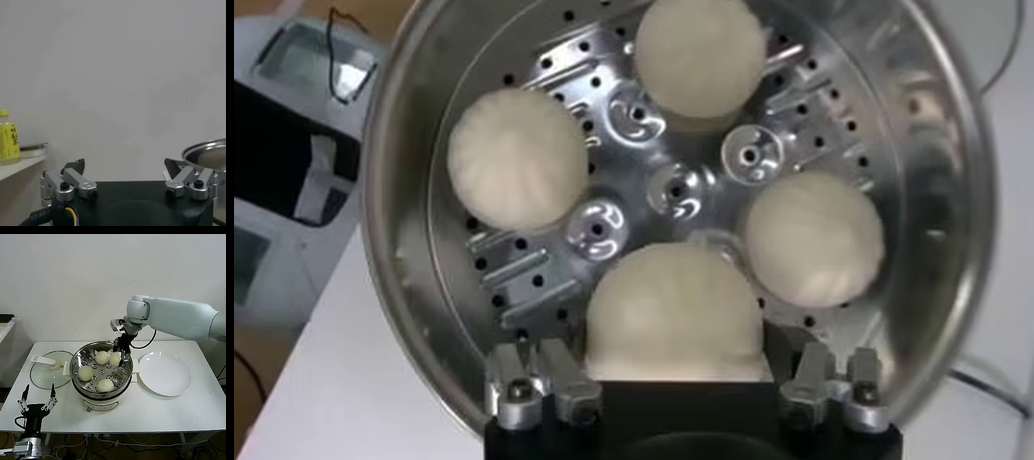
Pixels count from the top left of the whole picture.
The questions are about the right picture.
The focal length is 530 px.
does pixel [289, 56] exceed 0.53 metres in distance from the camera Yes.
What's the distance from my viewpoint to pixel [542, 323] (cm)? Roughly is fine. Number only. 30
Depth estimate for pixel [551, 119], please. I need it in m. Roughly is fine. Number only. 0.26
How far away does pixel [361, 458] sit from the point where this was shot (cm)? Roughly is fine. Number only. 42
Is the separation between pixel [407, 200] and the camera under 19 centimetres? No.
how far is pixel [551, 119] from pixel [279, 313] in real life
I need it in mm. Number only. 893
